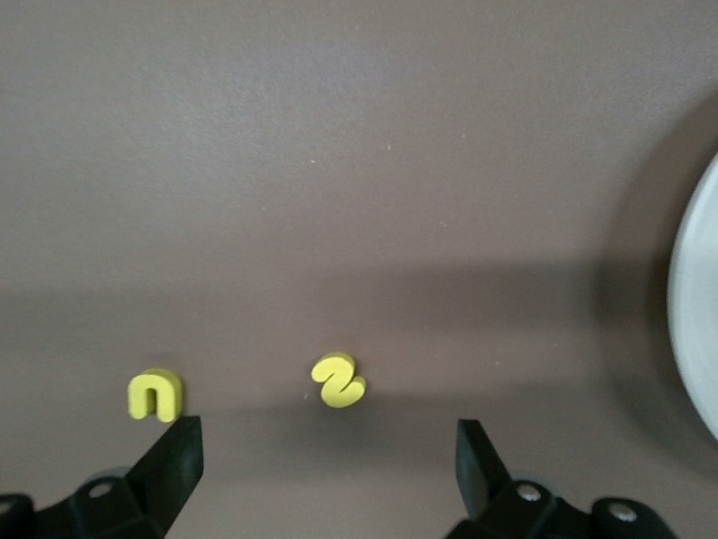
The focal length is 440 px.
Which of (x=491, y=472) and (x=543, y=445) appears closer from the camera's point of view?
(x=491, y=472)

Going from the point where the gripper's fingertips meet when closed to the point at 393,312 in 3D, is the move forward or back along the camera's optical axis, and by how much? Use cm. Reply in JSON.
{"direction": "forward", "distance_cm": 3.8}

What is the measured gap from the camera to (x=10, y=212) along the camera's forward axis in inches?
8.29

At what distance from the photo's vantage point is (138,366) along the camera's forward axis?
21.8 centimetres

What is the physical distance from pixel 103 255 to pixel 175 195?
48 millimetres

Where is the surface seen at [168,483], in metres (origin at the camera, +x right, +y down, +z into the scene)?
(-0.055, 0.061, 0.124)

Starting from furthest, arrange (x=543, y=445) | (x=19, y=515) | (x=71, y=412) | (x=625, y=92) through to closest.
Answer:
(x=71, y=412) > (x=543, y=445) > (x=625, y=92) > (x=19, y=515)

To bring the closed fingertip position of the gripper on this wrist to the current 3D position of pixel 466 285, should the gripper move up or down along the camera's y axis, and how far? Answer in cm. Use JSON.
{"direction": "up", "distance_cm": 5.3}

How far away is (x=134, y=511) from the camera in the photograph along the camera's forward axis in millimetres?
100

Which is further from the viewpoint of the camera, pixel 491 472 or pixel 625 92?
pixel 625 92

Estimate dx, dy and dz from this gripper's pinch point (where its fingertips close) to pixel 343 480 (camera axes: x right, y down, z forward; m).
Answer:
(0.002, 0.045, 0.054)

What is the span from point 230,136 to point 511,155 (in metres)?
0.124

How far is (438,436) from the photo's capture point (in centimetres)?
20.9

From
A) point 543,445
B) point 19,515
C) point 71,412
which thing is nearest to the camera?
point 19,515

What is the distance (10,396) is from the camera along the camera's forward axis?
0.227 metres

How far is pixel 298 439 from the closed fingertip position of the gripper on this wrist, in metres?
0.061

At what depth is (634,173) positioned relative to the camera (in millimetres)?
181

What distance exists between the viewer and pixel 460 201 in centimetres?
19.1

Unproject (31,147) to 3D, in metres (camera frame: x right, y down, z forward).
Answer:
(-0.157, -0.059, 0.204)

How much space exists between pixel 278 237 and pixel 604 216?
0.471 ft

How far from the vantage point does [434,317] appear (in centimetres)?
20.0

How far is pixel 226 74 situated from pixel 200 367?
0.454 ft

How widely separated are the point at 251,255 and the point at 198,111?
69mm

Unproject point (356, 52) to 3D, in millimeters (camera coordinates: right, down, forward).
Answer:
(-2, -94, 185)

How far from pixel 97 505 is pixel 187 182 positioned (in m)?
0.140

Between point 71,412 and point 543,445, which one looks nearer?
point 543,445

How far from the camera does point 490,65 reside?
18.1cm
